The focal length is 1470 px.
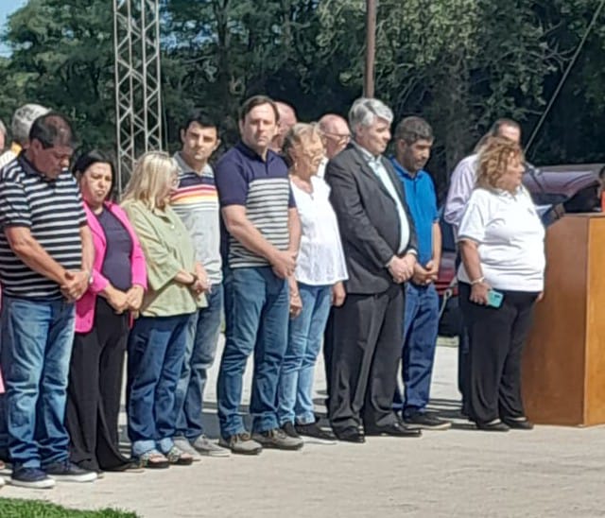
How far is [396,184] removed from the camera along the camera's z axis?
9.84 meters

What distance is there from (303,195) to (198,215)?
0.93 m

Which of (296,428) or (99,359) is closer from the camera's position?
(99,359)

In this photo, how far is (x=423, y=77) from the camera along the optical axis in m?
41.2

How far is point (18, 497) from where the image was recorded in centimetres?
729

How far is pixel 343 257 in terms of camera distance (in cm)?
943

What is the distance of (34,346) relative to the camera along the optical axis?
7.56 metres

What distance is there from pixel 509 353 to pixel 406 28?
99.1ft

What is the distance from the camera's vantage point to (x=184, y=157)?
8.75 meters

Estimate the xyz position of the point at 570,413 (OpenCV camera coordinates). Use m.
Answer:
(1.86, 1.08, 10.21)

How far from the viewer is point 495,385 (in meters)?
10.1

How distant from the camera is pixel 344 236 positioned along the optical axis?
952cm

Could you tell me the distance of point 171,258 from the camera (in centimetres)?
835

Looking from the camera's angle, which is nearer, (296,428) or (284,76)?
(296,428)

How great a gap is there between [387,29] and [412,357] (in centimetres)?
3029

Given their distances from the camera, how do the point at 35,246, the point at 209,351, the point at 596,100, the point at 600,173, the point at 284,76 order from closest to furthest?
1. the point at 35,246
2. the point at 209,351
3. the point at 600,173
4. the point at 596,100
5. the point at 284,76

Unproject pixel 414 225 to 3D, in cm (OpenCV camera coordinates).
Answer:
(76, -23, 997)

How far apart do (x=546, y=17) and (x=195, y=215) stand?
33.8 metres

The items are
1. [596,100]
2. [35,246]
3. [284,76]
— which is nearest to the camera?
[35,246]

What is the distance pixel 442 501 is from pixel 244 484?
1.09 meters

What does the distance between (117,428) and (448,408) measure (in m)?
3.54

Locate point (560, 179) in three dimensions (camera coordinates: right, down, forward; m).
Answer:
(2.93, -0.91, 16.70)

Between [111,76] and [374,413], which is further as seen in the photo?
[111,76]
